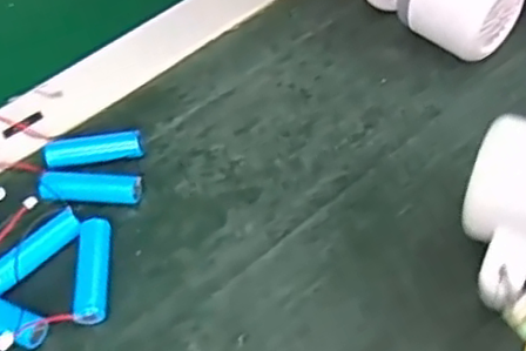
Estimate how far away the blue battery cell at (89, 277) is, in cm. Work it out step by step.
Edge pixels: (94, 217), (89, 325)
Actual size ≈ 5.2 cm
Apparent size = √((94 - 89)² + (325 - 217)²) = 108 px
Focal length ≈ 730 px
Depth = focal length · actual size / apparent size = 730 · 5.2 / 108 = 35.1 cm
